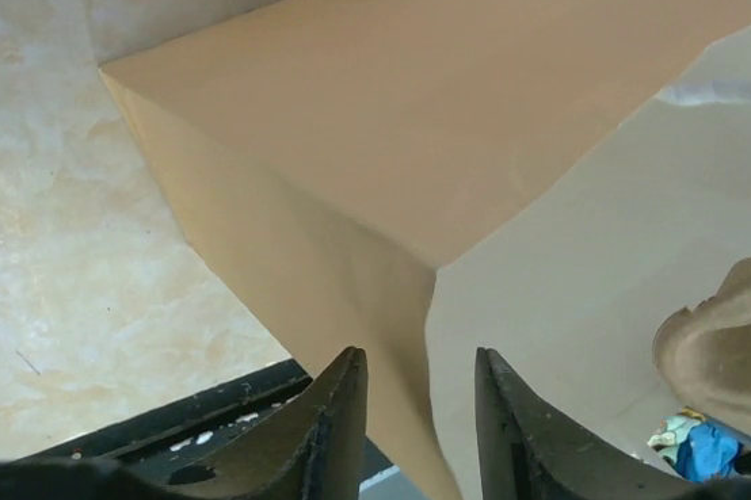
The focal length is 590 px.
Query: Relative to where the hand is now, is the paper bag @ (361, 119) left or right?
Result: It's left for the paper bag @ (361, 119).
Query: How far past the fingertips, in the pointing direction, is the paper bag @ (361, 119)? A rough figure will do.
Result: Close to 6 centimeters.
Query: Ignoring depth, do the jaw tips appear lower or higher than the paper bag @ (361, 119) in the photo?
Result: In the photo, the jaw tips appear lower than the paper bag @ (361, 119).
